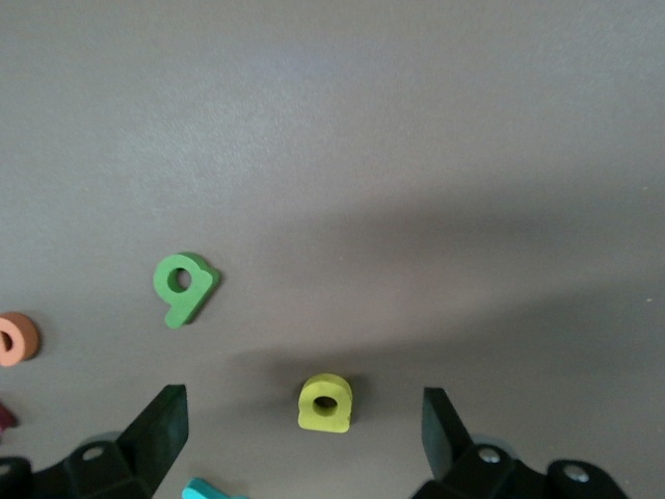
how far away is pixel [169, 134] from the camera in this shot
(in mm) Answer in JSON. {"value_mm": 177}
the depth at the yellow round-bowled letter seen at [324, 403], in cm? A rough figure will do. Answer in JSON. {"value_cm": 19}
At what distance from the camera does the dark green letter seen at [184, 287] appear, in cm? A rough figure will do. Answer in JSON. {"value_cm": 19}
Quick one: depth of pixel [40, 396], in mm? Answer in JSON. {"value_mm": 203}
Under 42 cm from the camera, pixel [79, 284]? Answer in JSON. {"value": true}
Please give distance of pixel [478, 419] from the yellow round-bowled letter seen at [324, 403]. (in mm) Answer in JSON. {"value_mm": 72}
